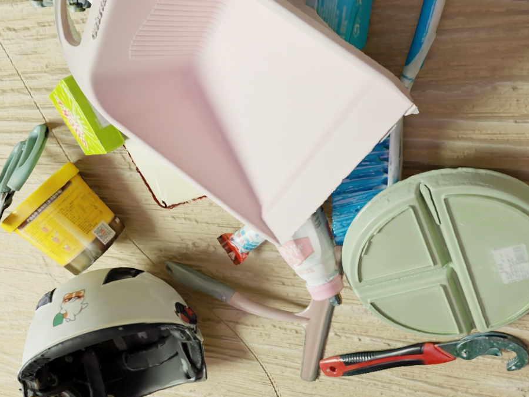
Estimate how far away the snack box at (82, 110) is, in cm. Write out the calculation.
Endpoints: (55, 86), (111, 151)
Real size ≈ 9.8 cm
Size in the image = √((111 − 55)² + (151 − 86)²) = 86 px
Focal length ≈ 540 px
Depth = focal length × real size / size in the image = 540 × 9.8 / 86 = 61.5 cm
